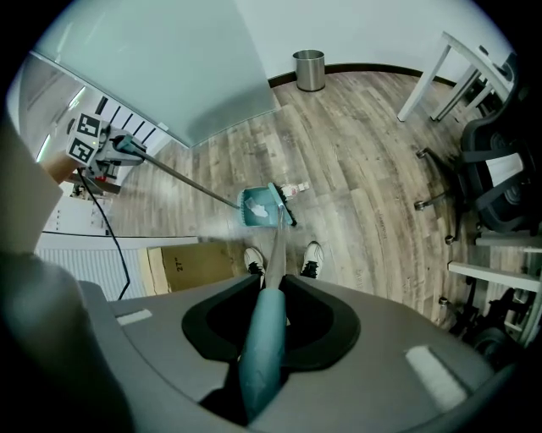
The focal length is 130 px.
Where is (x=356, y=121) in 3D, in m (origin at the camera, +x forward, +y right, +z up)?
(0.687, 0.587, 0.647)

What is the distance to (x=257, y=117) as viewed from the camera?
891 millimetres

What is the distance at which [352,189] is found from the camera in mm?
660

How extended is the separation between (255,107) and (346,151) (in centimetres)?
74.5

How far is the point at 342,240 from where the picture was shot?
0.646m

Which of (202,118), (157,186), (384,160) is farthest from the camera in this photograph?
(157,186)

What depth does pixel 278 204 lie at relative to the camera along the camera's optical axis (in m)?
0.669

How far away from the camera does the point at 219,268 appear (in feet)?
2.243

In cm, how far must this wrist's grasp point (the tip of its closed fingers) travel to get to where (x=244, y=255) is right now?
73.4

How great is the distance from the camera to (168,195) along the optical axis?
41.61 inches

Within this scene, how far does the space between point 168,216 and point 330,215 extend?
4.537ft

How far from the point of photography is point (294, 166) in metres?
0.766

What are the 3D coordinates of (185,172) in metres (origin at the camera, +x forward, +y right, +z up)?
(1.025, -0.827, 0.375)

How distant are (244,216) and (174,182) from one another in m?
0.913

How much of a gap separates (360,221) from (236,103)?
1.140 meters

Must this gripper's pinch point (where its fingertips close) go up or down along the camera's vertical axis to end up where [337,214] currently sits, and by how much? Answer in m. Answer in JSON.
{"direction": "up", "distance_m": 0.045}

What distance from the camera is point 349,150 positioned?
686mm

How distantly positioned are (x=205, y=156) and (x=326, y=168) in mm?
971

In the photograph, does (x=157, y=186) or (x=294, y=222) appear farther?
(x=157, y=186)

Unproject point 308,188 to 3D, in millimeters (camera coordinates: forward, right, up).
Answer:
(728, 207, 147)

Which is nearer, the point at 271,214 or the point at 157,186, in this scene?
the point at 271,214

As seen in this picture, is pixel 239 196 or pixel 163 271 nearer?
pixel 163 271

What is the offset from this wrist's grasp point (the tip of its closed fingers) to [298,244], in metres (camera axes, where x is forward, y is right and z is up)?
(0.600, 0.150, -0.129)

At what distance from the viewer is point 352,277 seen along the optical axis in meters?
0.604

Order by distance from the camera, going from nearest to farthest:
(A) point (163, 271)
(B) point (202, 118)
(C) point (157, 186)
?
(A) point (163, 271)
(B) point (202, 118)
(C) point (157, 186)

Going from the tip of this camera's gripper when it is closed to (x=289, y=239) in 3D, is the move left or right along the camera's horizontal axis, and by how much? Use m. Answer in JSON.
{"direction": "right", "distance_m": 0.098}

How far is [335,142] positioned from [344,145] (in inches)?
2.30
